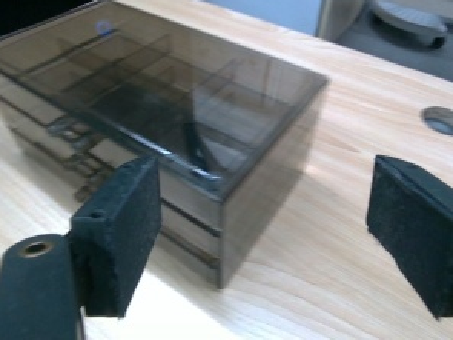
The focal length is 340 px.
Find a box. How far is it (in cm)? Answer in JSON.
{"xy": [117, 86], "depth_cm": 27.2}
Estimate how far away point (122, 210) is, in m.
0.072
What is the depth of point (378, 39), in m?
1.633
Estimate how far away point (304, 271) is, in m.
0.243
